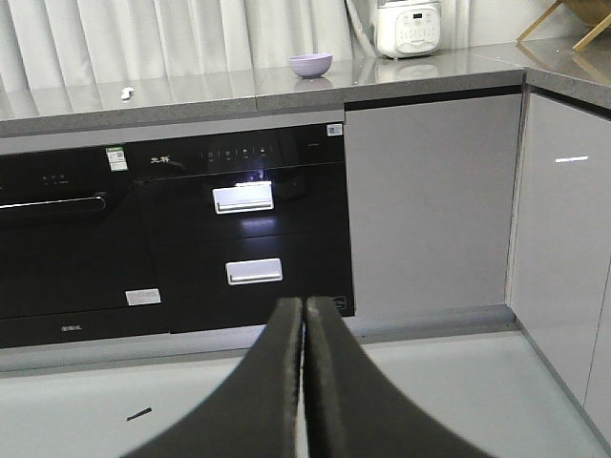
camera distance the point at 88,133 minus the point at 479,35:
-0.5 m
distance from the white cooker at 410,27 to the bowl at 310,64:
0.4 m
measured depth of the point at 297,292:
1.5 m
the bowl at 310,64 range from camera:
1.4 m
